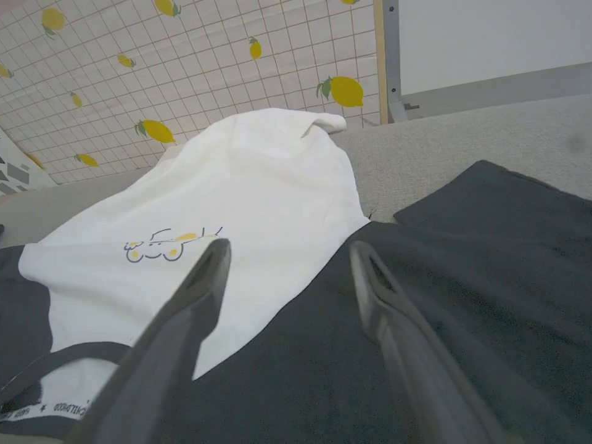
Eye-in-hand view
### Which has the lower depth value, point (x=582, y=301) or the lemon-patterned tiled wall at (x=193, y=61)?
point (x=582, y=301)

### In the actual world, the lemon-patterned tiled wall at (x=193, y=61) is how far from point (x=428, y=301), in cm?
~84.1 centimetres

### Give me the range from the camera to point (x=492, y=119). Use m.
~0.312 metres

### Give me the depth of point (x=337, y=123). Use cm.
~37.5 centimetres

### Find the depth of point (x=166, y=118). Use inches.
~35.9 inches

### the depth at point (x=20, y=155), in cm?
~106.6 centimetres

